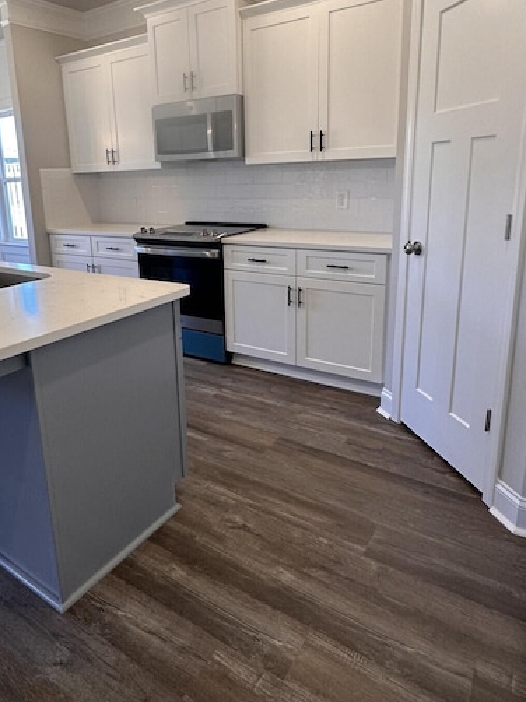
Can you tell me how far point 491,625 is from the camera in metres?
1.65

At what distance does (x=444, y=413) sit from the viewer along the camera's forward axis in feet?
7.69

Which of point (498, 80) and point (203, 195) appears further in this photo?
point (203, 195)

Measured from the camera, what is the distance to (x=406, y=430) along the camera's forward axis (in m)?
2.68

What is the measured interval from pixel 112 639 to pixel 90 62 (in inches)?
155

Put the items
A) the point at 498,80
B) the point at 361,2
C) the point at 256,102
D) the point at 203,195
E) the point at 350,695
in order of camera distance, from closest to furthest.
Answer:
the point at 350,695 → the point at 498,80 → the point at 361,2 → the point at 256,102 → the point at 203,195

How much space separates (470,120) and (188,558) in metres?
1.94

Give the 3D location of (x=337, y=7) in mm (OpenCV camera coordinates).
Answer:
(429, -1972, 2581)

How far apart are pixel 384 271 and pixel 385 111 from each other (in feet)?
3.02

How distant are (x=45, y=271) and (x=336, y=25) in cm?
214

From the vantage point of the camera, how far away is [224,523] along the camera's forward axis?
6.61 feet

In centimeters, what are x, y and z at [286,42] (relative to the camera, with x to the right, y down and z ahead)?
(14, -192, 279)

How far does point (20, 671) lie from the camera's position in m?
1.44

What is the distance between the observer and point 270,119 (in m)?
3.01

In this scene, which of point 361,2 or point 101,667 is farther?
point 361,2

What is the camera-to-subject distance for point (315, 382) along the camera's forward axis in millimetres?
3214

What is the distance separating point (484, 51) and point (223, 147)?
5.86 ft

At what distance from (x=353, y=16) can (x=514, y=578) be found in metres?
2.74

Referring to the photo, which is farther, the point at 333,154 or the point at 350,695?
the point at 333,154

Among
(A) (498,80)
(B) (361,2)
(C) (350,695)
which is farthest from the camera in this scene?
(B) (361,2)

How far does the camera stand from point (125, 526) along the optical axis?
71.2 inches

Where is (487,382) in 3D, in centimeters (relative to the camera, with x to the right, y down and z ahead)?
(86, 10, 204)

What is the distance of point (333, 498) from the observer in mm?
2166
